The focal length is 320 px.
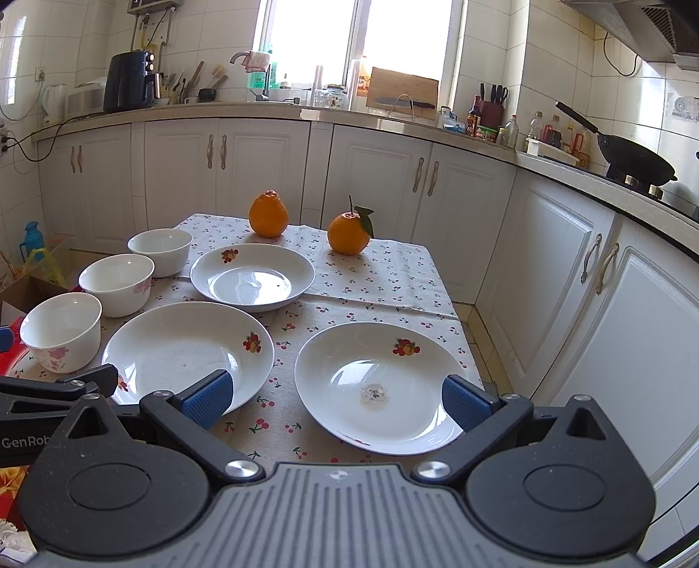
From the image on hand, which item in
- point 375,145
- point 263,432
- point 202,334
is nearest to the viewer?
point 263,432

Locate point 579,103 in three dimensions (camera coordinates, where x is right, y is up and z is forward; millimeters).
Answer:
(1237, 1010, 1094)

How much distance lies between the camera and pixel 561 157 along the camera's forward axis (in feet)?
3.484

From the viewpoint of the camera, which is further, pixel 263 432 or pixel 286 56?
pixel 286 56

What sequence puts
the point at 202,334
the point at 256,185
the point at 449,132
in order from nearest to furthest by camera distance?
1. the point at 202,334
2. the point at 449,132
3. the point at 256,185

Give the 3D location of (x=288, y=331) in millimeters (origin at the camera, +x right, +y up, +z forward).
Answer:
(-62, -39, 405)

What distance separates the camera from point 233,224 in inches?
27.29

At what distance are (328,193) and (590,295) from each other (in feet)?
3.296

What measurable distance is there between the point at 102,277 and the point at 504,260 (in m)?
1.330

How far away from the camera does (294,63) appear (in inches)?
56.54

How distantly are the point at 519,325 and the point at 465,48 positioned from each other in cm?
146.2

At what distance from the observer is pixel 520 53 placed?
41.91 inches

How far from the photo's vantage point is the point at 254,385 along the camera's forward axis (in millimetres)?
293

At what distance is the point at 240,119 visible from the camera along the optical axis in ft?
3.613

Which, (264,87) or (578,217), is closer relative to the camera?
(578,217)

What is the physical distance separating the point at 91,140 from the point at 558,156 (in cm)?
215.9

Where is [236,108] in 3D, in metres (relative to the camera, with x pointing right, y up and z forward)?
(-0.389, 0.732, 1.046)

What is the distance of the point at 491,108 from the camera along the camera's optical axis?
4.322 feet

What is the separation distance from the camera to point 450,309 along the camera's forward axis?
52.0cm

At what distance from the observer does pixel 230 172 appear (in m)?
1.219

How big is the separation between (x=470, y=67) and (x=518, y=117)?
1.406 ft

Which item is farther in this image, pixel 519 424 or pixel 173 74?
pixel 173 74

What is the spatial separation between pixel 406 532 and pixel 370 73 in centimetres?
180.3
